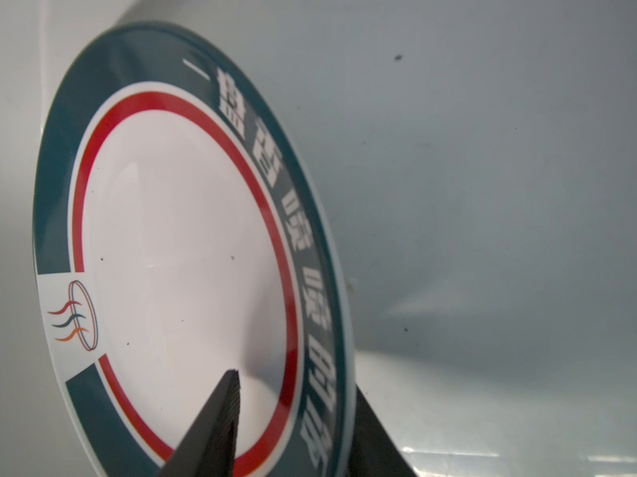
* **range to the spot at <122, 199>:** 116 millimetres
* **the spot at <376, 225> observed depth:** 101 millimetres
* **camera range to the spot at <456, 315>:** 97 millimetres
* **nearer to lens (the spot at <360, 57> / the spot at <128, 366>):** The spot at <360, 57>
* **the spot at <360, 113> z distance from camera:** 95 millimetres
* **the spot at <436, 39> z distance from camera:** 84 millimetres
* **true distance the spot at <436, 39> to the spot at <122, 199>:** 138 millimetres
